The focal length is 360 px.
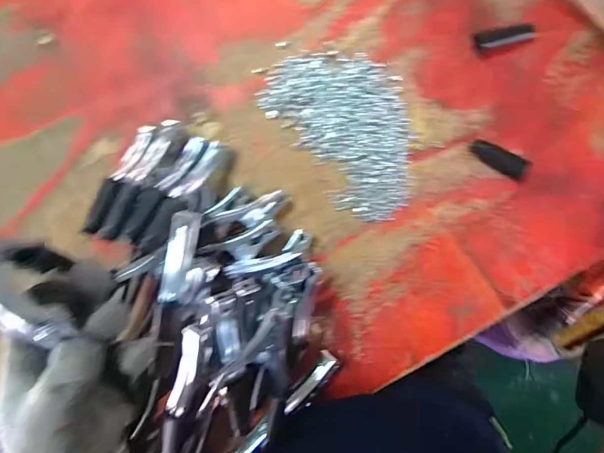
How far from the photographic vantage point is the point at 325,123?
40.8 cm

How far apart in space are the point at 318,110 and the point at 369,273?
195 mm

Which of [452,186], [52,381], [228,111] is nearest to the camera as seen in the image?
[52,381]

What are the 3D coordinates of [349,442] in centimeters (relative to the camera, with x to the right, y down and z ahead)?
(6.2, 27.6, 45.7)

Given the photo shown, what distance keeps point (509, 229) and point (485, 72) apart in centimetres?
17.6

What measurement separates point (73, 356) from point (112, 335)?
29 millimetres

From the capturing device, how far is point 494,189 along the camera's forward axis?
393mm

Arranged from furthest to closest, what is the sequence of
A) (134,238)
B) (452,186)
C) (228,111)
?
1. (228,111)
2. (452,186)
3. (134,238)

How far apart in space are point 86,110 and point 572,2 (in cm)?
56.3

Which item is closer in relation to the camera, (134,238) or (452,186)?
(134,238)

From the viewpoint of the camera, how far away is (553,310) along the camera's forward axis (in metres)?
0.62

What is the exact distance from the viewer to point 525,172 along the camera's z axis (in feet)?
1.26

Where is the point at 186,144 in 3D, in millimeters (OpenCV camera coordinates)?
(-132, -94, 419)

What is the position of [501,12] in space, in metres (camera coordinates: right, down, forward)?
(0.218, -0.233, 0.382)

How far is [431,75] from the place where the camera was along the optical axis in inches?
15.65

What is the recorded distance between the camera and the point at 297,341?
374 mm

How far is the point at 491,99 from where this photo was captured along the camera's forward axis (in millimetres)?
389

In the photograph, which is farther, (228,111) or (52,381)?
(228,111)

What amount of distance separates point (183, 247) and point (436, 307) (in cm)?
27.9

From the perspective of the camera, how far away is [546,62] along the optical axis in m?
0.38

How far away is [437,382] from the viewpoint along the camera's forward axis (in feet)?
1.51

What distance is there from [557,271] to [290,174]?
1.045 ft
